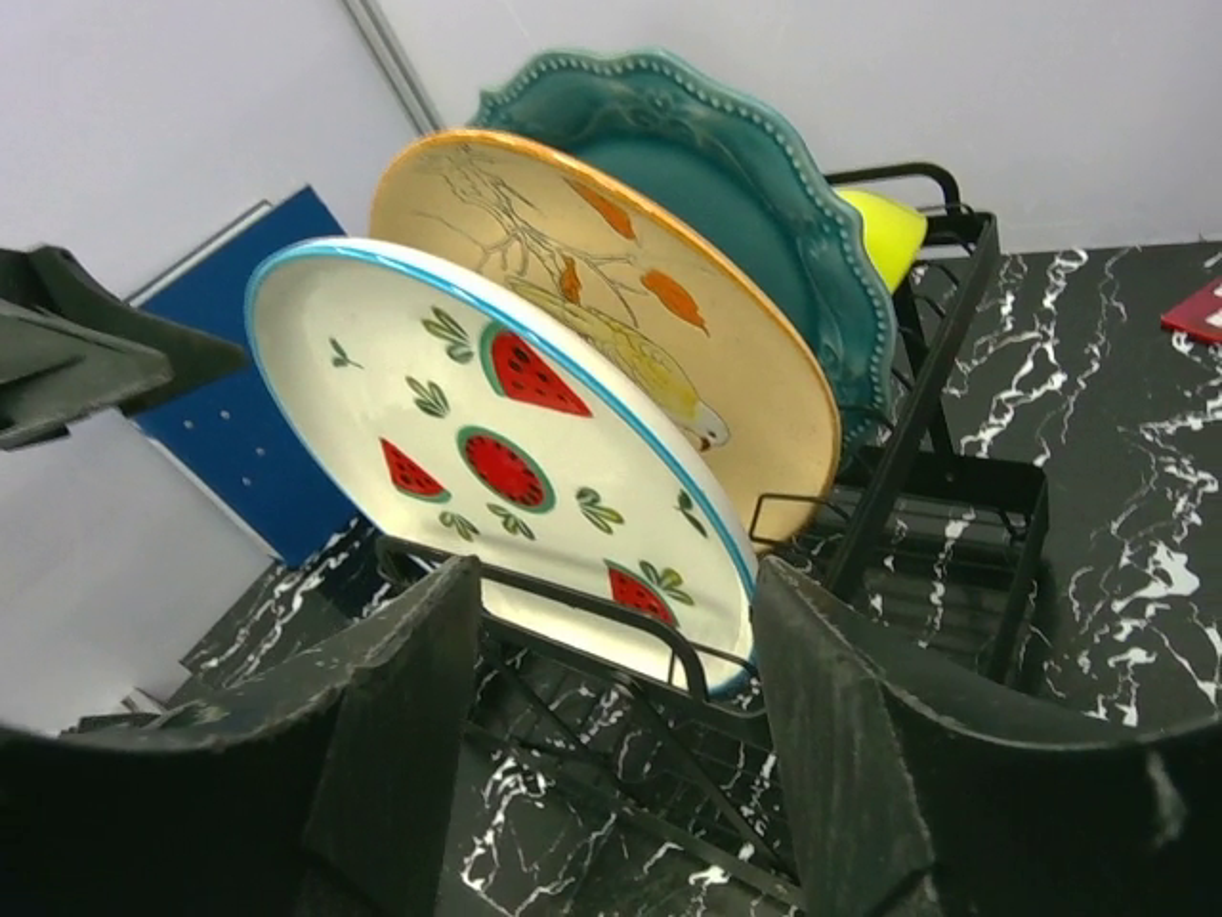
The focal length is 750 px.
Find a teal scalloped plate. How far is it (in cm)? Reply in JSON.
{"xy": [701, 148], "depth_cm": 24.9}
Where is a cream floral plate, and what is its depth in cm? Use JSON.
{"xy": [468, 421], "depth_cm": 24.5}
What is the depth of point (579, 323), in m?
0.283
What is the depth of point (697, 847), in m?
0.442
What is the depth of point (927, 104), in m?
0.660
